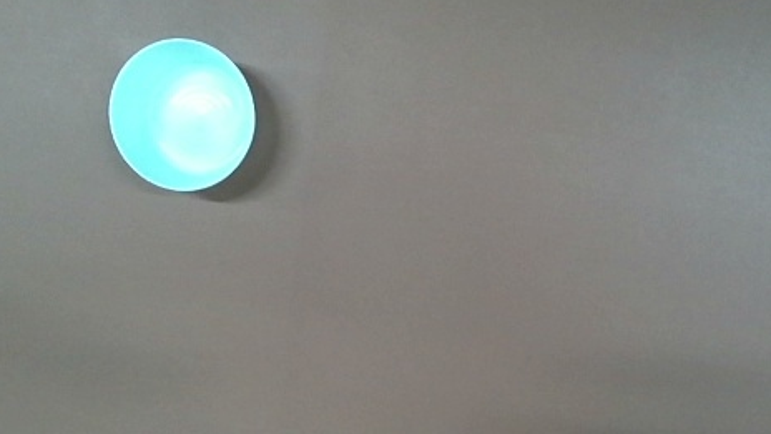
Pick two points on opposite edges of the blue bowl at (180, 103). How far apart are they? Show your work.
Physical span: about 12.0 cm
Opposite edges: (130, 165), (233, 63)
Span in pixels = sqrt((233 - 130)^2 + (165 - 63)^2) = 145 px
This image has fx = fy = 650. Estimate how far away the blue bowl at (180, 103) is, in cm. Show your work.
Distance from the camera = focal length * physical span / span in pixels = 650 * 12.0 / 145 = 53.8 cm
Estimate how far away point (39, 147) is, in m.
0.567
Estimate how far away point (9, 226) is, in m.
0.579
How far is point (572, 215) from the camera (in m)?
0.553
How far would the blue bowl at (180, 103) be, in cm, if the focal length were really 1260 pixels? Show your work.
Distance from the camera = focal length * physical span / span in pixels = 1260 * 12.0 / 145 = 104.3 cm
